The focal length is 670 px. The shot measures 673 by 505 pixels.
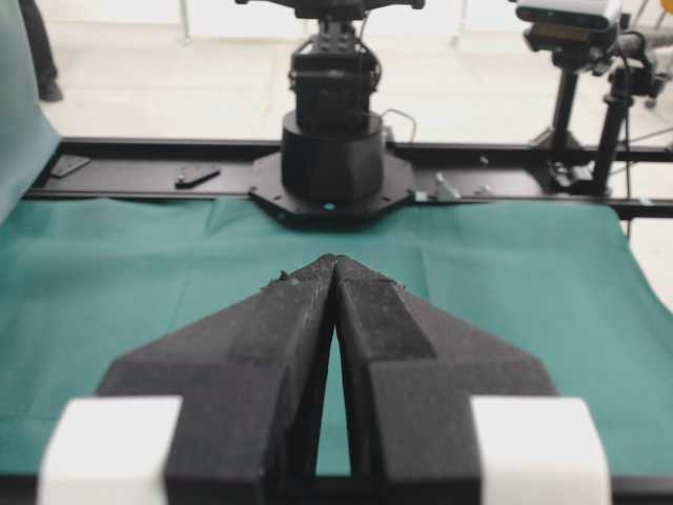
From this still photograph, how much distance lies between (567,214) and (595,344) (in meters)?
0.191

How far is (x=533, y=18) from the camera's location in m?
0.610

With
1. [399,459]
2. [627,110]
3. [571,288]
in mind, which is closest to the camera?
[399,459]

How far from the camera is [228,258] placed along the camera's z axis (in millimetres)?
601

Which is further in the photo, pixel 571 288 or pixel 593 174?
pixel 593 174

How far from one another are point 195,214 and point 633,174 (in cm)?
52.6

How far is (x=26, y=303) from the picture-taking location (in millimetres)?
525

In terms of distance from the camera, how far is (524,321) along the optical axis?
1.800ft

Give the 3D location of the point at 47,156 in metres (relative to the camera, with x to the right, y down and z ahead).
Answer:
(-0.292, -0.097, 0.705)

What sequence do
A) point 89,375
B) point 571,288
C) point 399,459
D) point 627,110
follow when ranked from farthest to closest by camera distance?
1. point 627,110
2. point 571,288
3. point 89,375
4. point 399,459

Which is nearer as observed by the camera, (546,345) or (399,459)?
(399,459)

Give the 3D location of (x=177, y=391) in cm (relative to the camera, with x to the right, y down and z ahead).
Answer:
(-1.3, 1.3, 5.8)

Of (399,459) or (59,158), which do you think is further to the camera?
(59,158)

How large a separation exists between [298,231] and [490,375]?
23.06 inches

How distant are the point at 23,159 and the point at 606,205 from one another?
605mm

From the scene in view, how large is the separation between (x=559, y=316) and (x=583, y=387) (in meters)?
0.079

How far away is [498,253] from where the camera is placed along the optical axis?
62.8 centimetres

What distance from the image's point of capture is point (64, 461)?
0.052 meters

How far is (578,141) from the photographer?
83.9cm

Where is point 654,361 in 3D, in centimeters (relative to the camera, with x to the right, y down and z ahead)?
(26.0, 8.9, 52.5)

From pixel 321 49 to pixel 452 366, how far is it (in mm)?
576

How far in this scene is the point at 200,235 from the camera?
2.065 ft

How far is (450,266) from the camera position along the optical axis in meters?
0.605
